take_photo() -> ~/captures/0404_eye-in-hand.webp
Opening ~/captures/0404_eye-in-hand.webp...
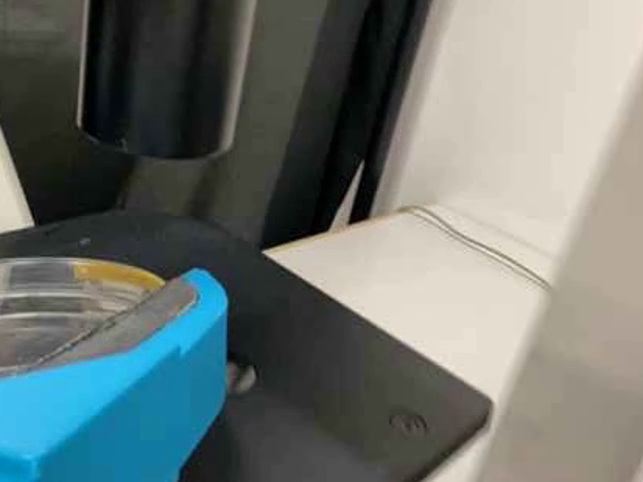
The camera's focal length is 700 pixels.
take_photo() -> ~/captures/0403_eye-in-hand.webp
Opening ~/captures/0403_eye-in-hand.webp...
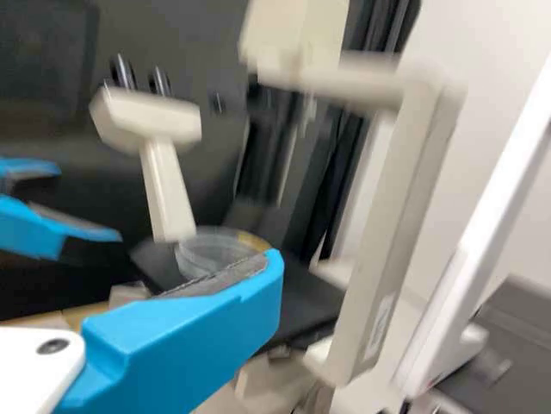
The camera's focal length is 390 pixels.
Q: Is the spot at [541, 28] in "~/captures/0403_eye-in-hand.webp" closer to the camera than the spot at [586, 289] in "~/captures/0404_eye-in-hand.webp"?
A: no
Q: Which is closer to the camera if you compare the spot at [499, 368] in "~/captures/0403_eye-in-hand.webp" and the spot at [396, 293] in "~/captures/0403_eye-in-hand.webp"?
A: the spot at [396, 293] in "~/captures/0403_eye-in-hand.webp"
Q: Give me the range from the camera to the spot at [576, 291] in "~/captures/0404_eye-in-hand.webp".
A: roughly 13.3 cm
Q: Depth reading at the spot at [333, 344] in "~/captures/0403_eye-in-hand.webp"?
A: roughly 28.4 cm
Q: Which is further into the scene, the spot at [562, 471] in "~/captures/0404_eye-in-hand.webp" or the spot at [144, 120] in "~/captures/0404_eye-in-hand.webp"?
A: the spot at [144, 120] in "~/captures/0404_eye-in-hand.webp"
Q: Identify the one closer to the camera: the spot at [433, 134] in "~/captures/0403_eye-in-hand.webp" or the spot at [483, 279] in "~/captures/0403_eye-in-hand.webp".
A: the spot at [433, 134] in "~/captures/0403_eye-in-hand.webp"
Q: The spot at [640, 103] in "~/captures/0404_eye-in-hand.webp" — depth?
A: roughly 12.1 cm
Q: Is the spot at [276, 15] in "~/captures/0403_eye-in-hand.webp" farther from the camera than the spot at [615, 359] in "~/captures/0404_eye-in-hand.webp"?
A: yes
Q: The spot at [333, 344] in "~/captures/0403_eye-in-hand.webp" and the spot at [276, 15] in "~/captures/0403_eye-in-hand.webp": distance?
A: roughly 26.9 cm
